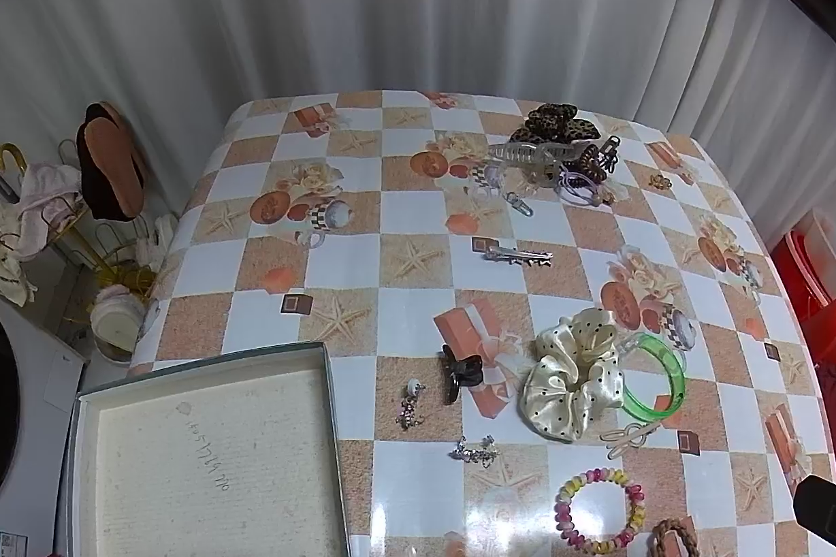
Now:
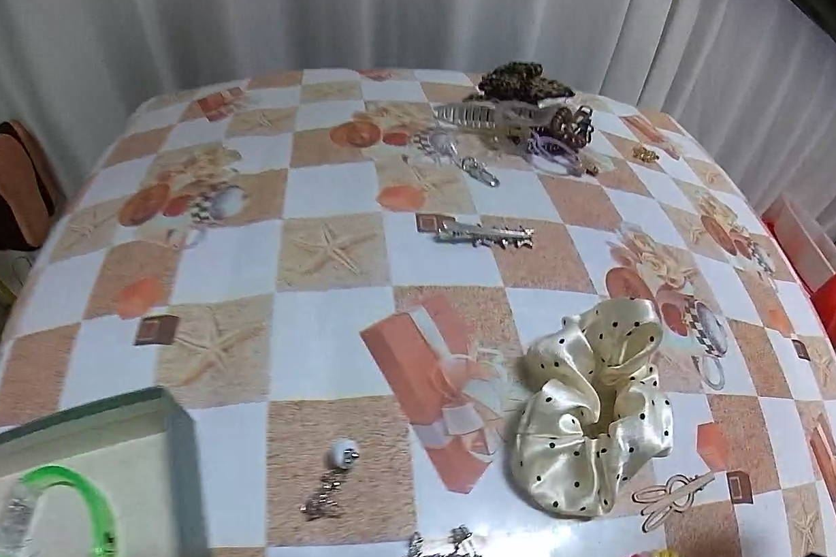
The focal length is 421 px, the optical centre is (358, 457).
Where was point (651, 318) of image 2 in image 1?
[611, 322]
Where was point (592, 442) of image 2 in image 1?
[570, 394]
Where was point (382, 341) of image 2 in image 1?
[446, 324]
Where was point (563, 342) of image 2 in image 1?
[556, 333]
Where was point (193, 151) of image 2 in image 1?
[301, 164]
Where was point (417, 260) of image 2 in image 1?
[471, 272]
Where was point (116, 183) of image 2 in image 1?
[238, 183]
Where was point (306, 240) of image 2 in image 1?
[397, 252]
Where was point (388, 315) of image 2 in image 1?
[451, 308]
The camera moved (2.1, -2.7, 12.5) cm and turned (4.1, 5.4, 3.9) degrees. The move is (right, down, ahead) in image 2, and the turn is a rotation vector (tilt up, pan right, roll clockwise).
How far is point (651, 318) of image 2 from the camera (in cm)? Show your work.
Match in image 1: (611, 322)
Lens distortion: too large to triangulate
Depth by eye: about 13.6 cm
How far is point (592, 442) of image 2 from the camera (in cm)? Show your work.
Match in image 1: (570, 394)
Lens distortion: too large to triangulate
Depth by eye: about 15.9 cm
